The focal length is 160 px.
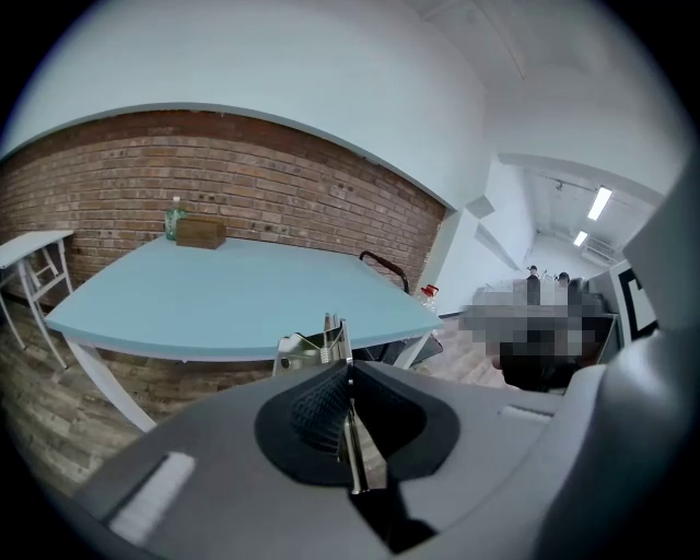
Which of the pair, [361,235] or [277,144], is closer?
[277,144]

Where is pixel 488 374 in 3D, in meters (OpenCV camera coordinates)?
(1.546, 1.054, 1.357)

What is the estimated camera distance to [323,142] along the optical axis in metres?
0.784

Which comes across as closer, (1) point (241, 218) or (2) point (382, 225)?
(1) point (241, 218)

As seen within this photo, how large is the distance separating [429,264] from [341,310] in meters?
1.429

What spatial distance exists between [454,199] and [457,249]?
0.497m

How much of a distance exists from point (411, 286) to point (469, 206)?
0.976m

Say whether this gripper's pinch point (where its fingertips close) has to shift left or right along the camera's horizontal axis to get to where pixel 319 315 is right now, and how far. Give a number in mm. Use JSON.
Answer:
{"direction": "left", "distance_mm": 83}

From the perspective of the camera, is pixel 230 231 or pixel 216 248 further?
pixel 230 231

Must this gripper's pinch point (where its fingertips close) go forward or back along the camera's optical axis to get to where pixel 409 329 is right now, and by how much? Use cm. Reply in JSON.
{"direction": "forward", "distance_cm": 35.8}

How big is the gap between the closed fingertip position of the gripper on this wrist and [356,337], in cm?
27.8

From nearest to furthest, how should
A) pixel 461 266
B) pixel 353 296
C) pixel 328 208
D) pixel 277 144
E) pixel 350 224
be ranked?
pixel 353 296 < pixel 277 144 < pixel 328 208 < pixel 350 224 < pixel 461 266

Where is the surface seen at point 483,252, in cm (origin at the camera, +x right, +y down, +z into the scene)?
(214.1, -44.2, 217.6)

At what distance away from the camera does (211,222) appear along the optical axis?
54.7 centimetres

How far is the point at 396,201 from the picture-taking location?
3.833ft

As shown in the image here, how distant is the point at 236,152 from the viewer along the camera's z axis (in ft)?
2.048

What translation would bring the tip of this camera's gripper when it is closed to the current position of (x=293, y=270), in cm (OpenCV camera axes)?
(-22.8, -9.0, 52.7)

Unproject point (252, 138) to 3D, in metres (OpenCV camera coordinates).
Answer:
(-0.501, -0.735, 0.623)

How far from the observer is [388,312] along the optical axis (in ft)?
1.752

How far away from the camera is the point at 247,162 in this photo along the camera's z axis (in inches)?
26.46

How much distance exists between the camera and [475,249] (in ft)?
6.539

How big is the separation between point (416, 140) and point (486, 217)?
4.707 ft

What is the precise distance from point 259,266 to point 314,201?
557mm

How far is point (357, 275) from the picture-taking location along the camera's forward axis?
80.3 cm

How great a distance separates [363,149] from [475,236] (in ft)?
6.335

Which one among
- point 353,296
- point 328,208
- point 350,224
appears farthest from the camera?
point 350,224

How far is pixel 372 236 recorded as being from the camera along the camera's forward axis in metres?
1.210
